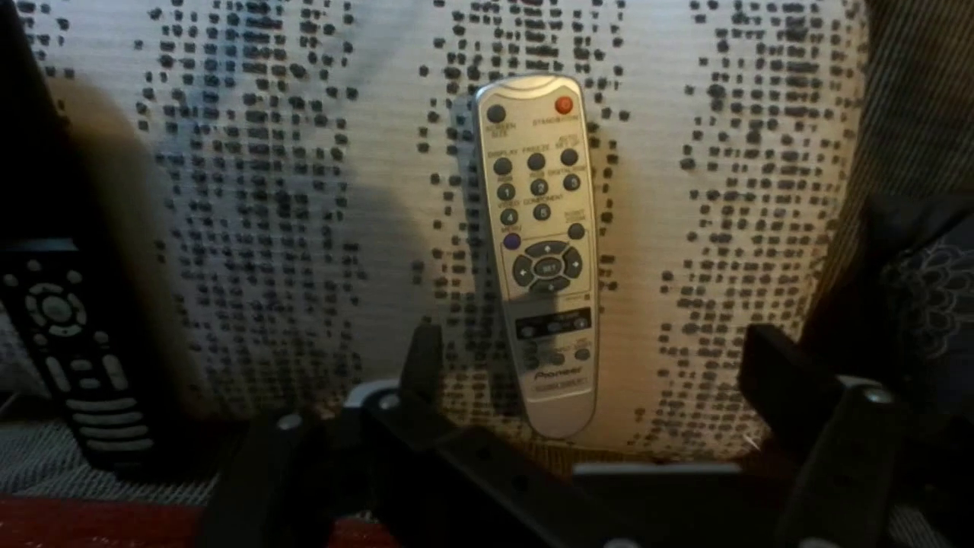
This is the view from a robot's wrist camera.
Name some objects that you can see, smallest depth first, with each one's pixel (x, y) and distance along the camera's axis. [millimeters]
- silver remote control: [533, 151]; 242 mm
- white patterned pillow: [289, 189]; 247 mm
- black remote control: [80, 328]; 258 mm
- black floral pillow: [902, 319]; 396 mm

